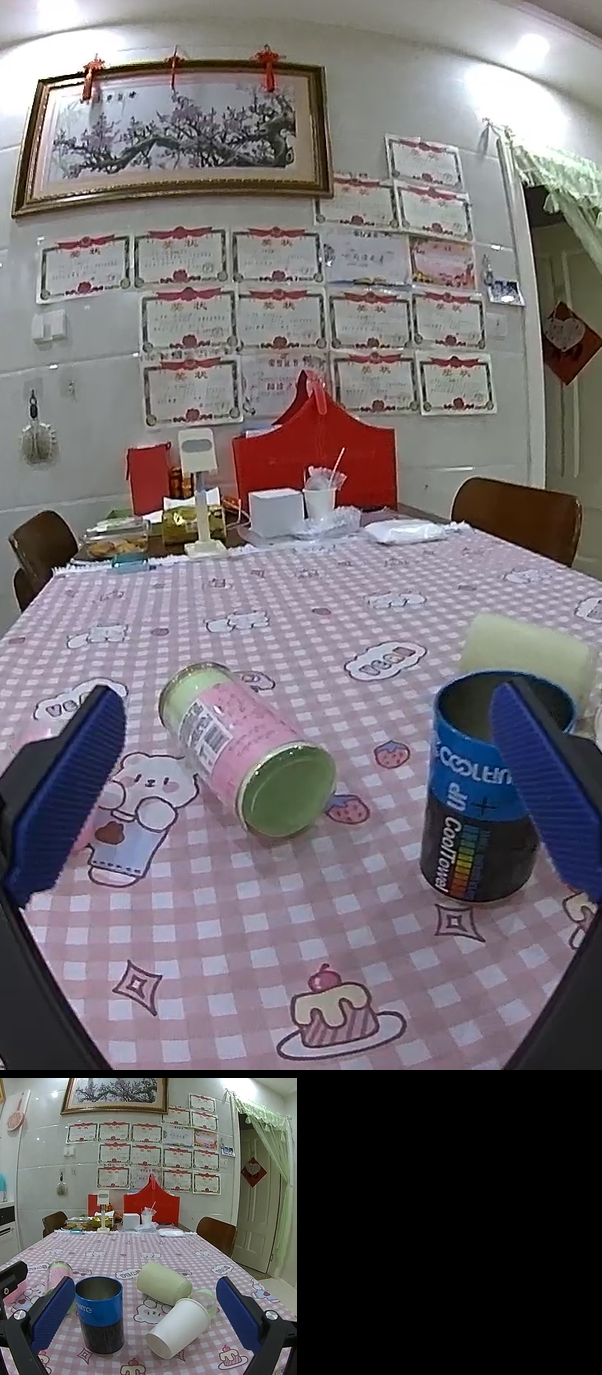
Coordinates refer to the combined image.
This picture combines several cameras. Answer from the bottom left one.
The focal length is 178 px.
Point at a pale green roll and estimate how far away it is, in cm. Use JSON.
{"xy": [164, 1285], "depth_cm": 34.1}
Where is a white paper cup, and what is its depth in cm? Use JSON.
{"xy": [179, 1327], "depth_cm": 21.7}
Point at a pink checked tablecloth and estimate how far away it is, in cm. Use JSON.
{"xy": [117, 1259], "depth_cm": 60.9}
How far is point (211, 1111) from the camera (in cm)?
133.8
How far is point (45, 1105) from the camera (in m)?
1.189
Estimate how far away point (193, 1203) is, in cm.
150.7
